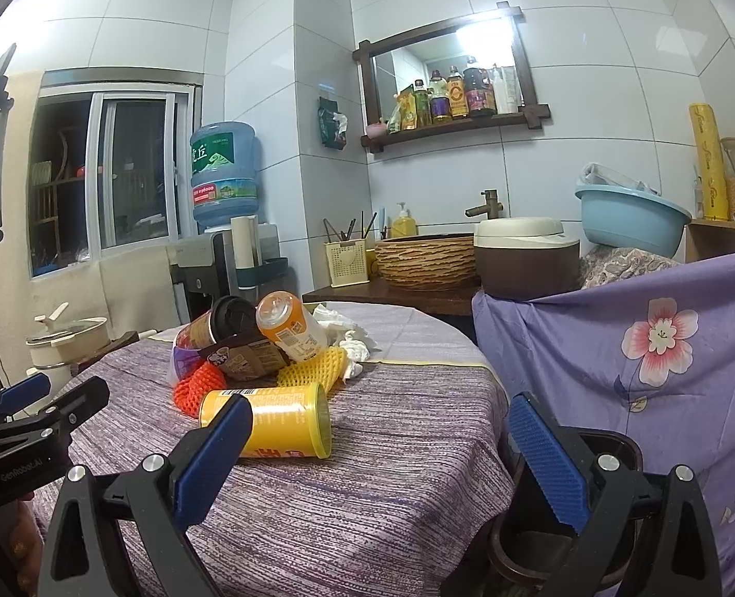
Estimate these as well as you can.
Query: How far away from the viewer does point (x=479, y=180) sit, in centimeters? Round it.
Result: Roughly 107 centimeters.
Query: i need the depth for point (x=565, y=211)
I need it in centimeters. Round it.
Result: Roughly 91 centimeters.
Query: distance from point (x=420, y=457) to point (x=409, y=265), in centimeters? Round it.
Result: Roughly 63 centimeters.
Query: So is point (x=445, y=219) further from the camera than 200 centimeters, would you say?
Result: No.
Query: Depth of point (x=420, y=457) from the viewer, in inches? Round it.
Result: Roughly 10 inches.
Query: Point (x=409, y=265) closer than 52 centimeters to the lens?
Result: No.
